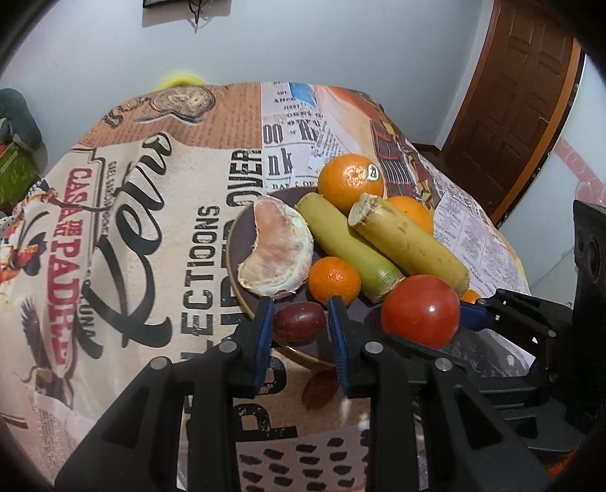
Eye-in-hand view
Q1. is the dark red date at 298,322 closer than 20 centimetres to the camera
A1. Yes

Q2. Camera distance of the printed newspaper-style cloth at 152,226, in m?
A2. 0.193

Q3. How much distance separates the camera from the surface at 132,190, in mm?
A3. 188

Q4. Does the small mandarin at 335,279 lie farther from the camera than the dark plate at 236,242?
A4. No

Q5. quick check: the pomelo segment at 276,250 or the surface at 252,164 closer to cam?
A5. pomelo segment at 276,250

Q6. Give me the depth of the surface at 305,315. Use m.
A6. 0.115

